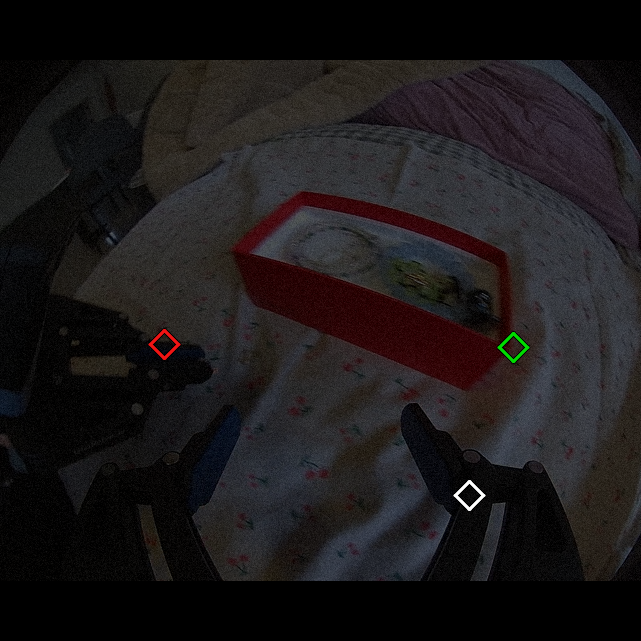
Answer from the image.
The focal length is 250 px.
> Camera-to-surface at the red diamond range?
Approx. 0.144 metres.
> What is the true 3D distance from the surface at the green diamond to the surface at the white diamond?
Approx. 0.150 metres.
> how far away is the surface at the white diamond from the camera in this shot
Approx. 0.052 metres.
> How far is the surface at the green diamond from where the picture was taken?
Approx. 0.150 metres.
